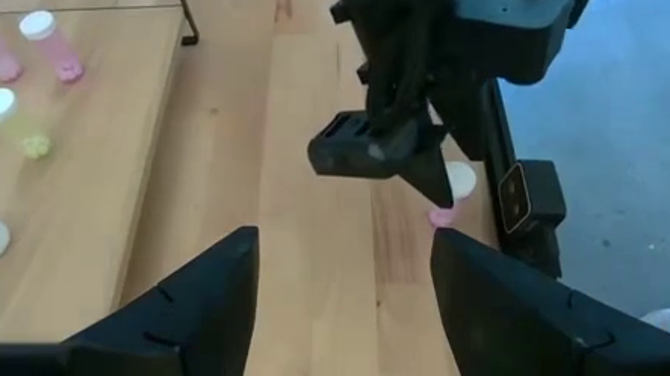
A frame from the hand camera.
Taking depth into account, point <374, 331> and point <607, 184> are 48 inches apart.
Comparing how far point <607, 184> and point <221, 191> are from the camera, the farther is point <607, 184>.
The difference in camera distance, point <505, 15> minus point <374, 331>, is -5 inches.
